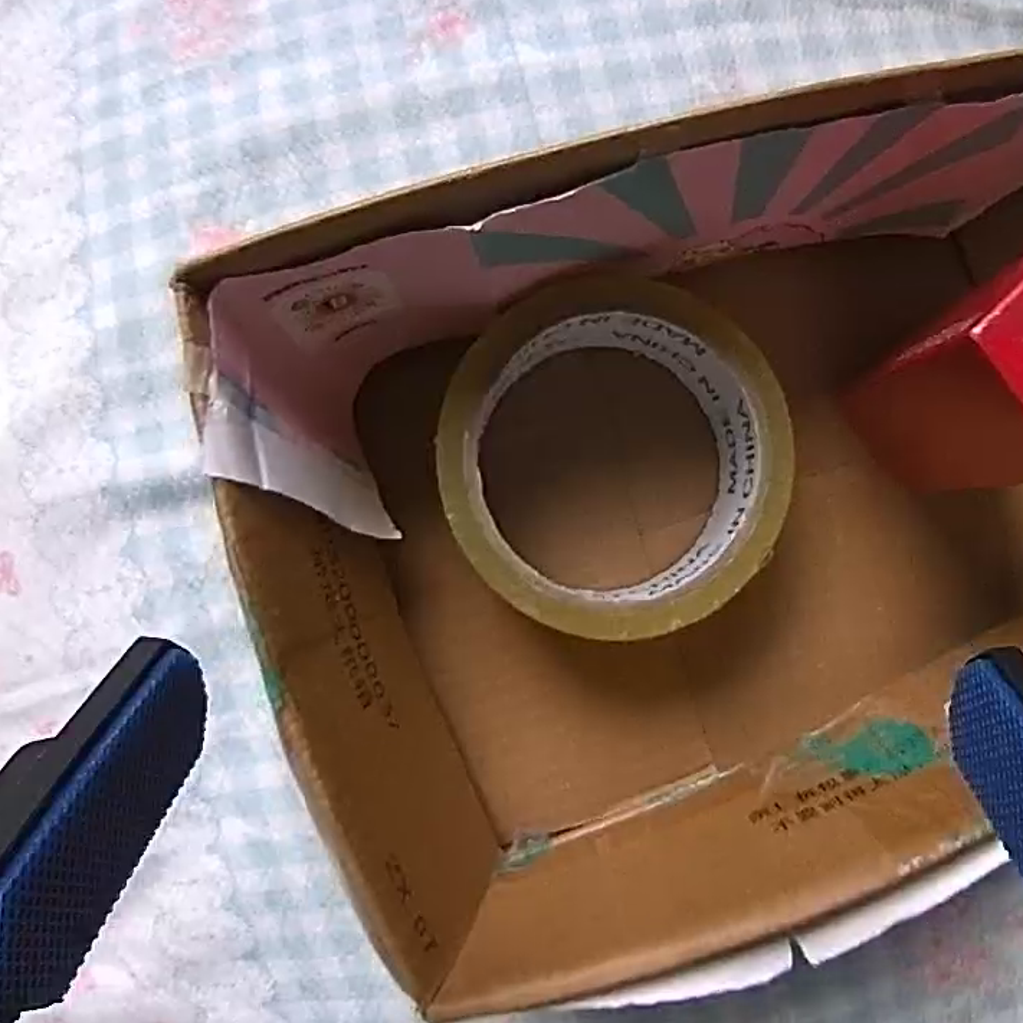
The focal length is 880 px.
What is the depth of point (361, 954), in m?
0.266
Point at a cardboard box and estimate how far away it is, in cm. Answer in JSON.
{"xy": [546, 813], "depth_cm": 27.6}
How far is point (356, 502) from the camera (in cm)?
25.7
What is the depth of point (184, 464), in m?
0.296
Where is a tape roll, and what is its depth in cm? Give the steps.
Position in the image: (649, 320)
Edge pixels: (486, 329), (743, 586)
Size in the image = sqrt((743 - 486)^2 + (586 - 329)^2) = 363 px
Physical size ≈ 10.4 cm
Depth = focal length * physical size / size in the image = 880 * 10.4 / 363 = 25.2 cm
